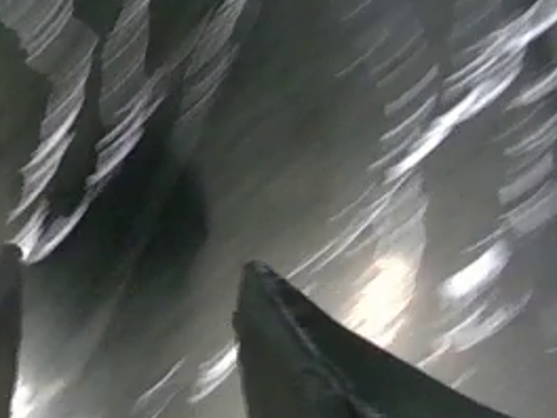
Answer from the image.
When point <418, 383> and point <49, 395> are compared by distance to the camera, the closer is point <418, 383>.
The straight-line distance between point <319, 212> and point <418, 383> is 82 millimetres.
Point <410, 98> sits 172 millimetres from the camera.
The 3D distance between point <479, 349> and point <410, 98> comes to 57 millimetres.
